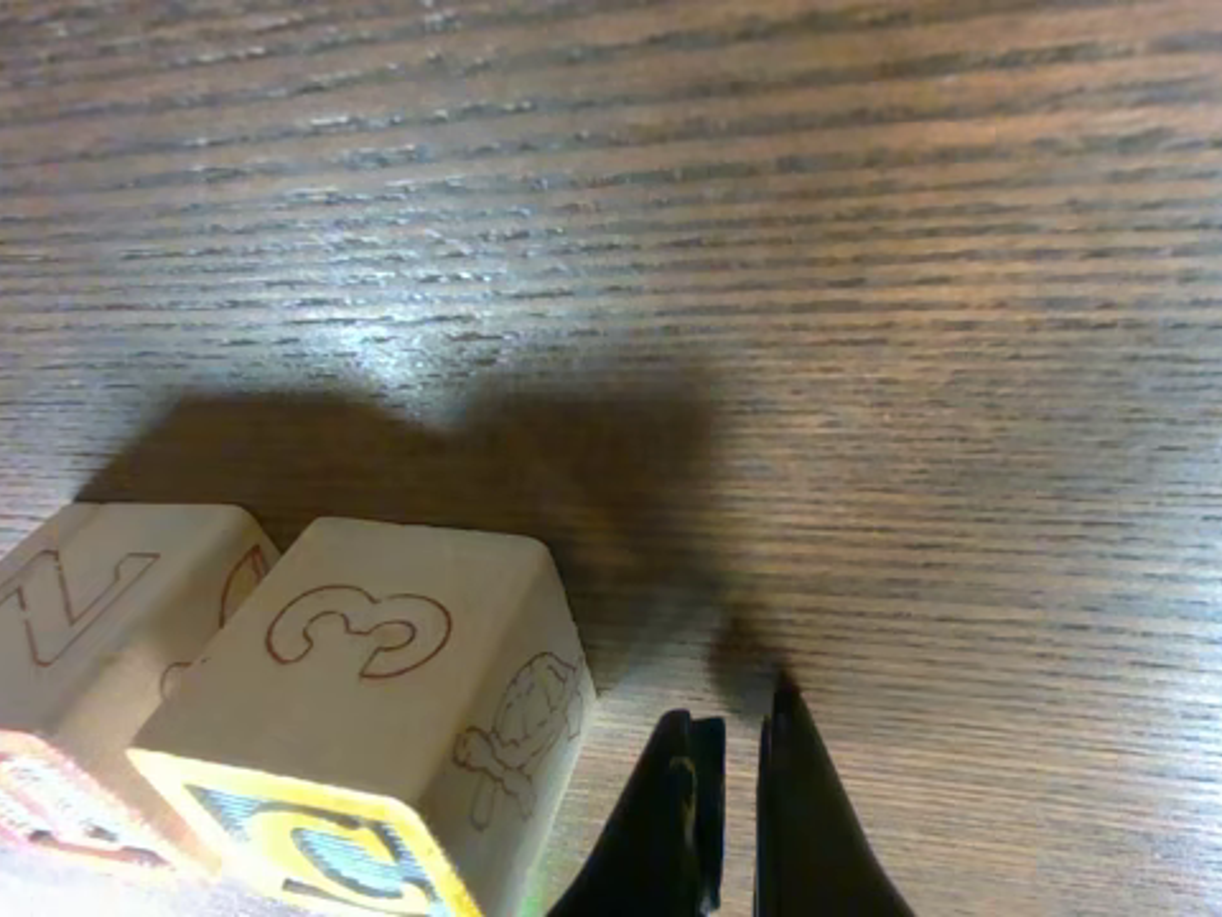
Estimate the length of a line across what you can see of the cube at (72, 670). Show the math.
True size ≈ 3.8 cm
Endpoints: (39, 843), (104, 505)
Size in pixels = √((104 − 39)² + (843 − 505)²) = 344 px
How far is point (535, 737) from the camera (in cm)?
8.4
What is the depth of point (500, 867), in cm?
7.7
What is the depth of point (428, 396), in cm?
7.8
